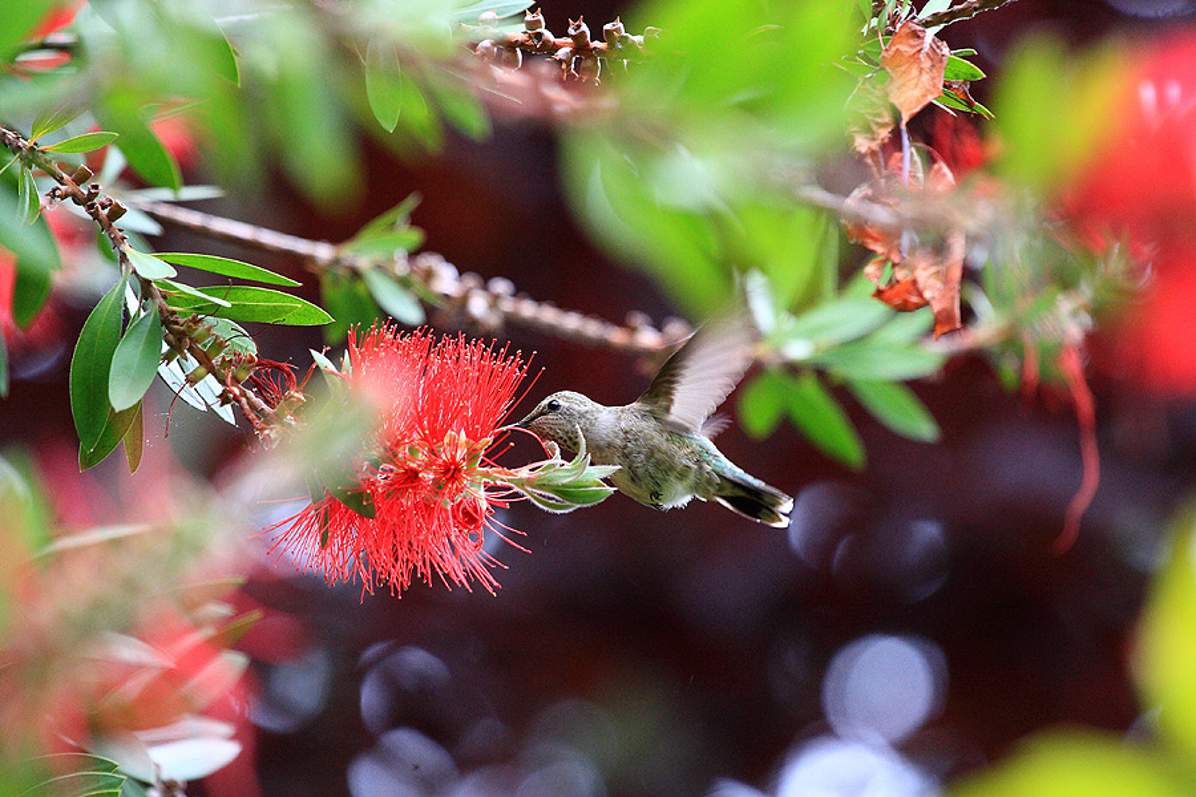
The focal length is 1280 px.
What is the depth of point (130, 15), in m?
0.230
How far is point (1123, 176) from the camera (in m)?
0.204
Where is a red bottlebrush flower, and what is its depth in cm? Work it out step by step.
Location: (416, 466)
Opposite edges: (371, 589), (459, 336)
Span in pixels = sqrt((459 - 371)^2 + (589 - 336)^2) = 268 px
Physical span ≈ 7.2 cm
Depth = focal length * physical span / span in pixels = 1280 * 7.2 / 268 = 34.4 cm
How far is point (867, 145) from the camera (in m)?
0.301
